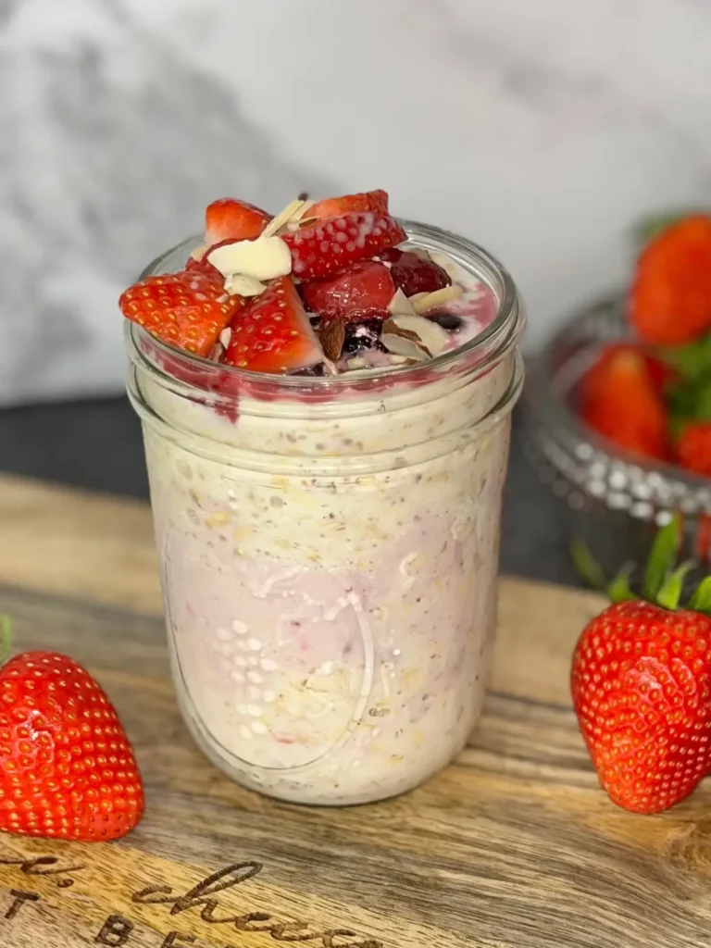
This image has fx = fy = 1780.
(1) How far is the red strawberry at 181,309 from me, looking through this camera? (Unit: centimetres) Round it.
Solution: 37 centimetres
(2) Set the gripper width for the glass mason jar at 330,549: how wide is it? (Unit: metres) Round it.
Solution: 0.08 metres
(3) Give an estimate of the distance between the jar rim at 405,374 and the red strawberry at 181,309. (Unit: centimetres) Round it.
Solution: 5 centimetres
